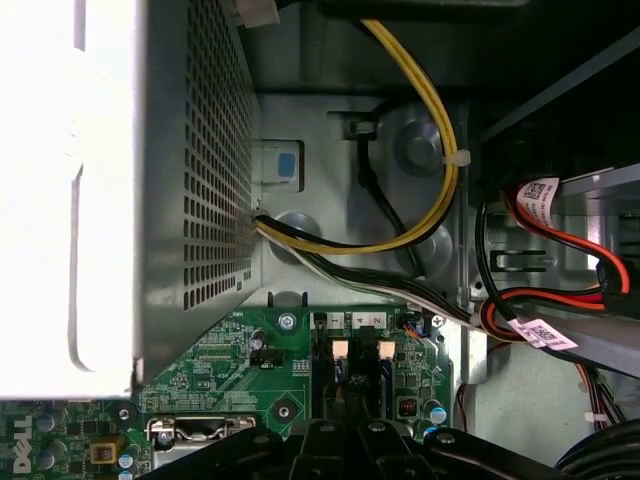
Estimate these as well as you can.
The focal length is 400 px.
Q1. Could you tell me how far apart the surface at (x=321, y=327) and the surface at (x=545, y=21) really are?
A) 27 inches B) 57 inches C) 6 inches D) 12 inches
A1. C) 6 inches

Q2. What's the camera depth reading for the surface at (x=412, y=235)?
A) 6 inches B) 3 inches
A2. A) 6 inches

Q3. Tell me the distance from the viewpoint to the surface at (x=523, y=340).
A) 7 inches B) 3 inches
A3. A) 7 inches

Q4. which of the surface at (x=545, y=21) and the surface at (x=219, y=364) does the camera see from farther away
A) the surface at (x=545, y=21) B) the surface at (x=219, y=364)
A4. B) the surface at (x=219, y=364)

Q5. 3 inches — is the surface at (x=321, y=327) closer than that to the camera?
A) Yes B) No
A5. B) No

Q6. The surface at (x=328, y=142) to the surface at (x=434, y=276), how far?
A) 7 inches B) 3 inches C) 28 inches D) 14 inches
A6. B) 3 inches

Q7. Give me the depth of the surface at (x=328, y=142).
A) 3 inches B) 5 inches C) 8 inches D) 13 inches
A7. C) 8 inches

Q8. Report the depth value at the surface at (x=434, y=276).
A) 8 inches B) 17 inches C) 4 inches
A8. A) 8 inches

